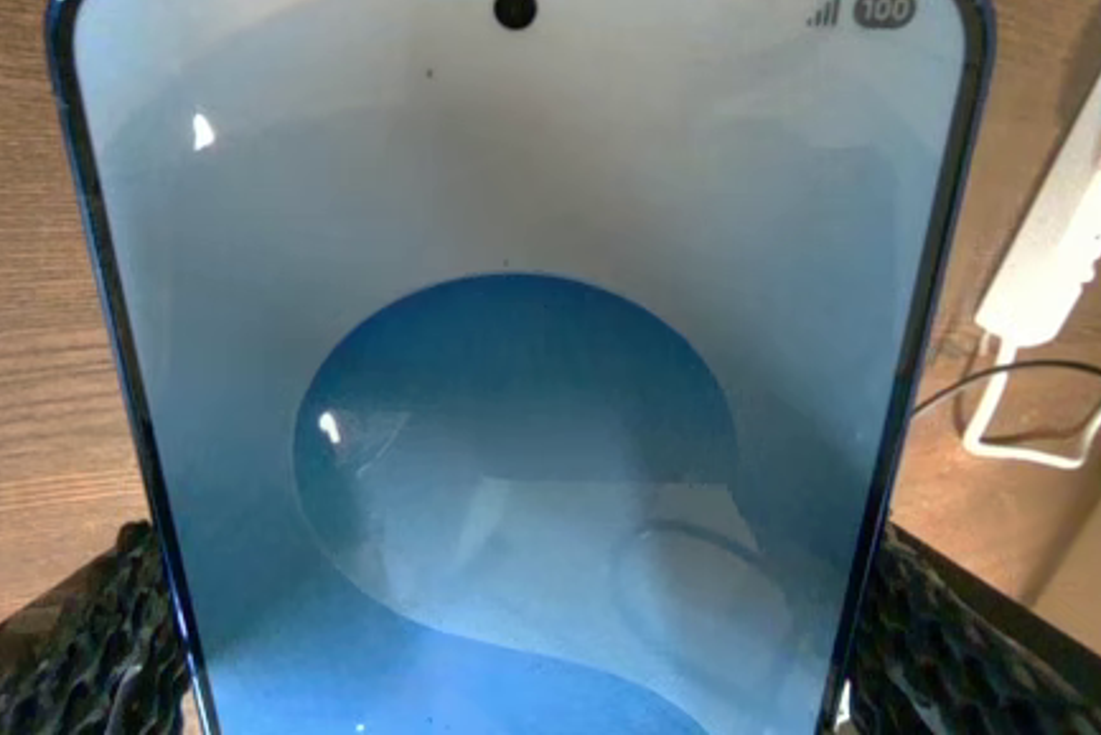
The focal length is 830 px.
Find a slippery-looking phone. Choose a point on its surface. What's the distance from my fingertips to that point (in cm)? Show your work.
Where the fingertips would meet: at (519, 571), depth: about 9.5 cm
Slippery-looking phone: at (519, 184), depth: about 7.0 cm
Ahead = object depth - fingertip depth = 7.0 - 9.5 = -2.5 cm
Right of the fingertips: about 0.0 cm
Down from the fingertips: about -4.2 cm
Distance = sqrt(ahead^2 + right^2 + down^2) = sqrt((-2.5)^2 + 0.0^2 + (-4.2)^2) = 4.9 cm
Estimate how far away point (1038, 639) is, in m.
0.067
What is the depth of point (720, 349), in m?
0.076
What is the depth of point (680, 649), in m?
0.091
